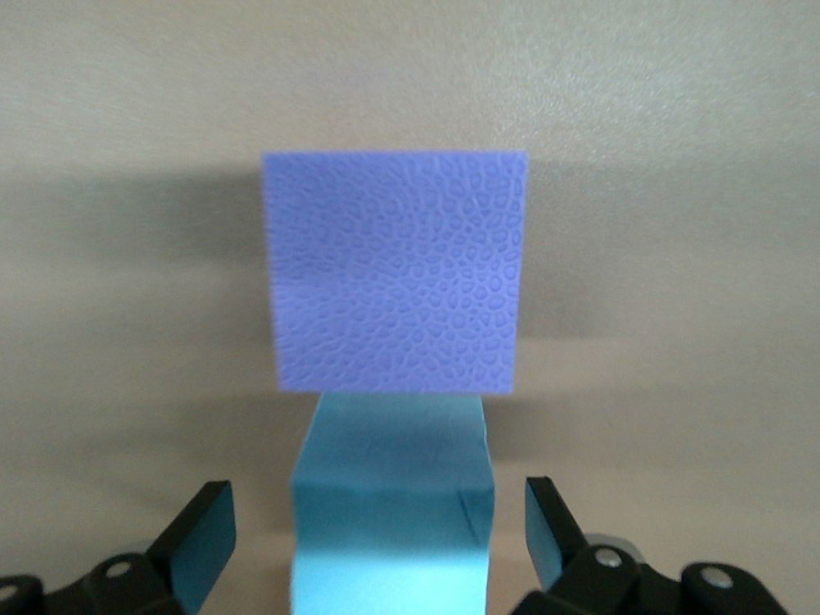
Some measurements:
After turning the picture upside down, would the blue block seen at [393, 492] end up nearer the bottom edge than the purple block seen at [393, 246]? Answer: No
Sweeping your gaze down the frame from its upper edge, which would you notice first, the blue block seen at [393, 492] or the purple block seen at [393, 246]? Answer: The purple block
